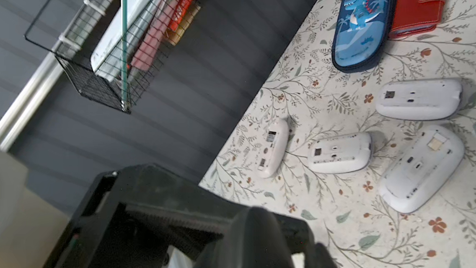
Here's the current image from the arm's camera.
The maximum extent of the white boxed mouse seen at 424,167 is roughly 11.0 cm.
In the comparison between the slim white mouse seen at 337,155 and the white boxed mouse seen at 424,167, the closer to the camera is the white boxed mouse.
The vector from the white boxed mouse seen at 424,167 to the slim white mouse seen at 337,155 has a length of 12.1 cm.
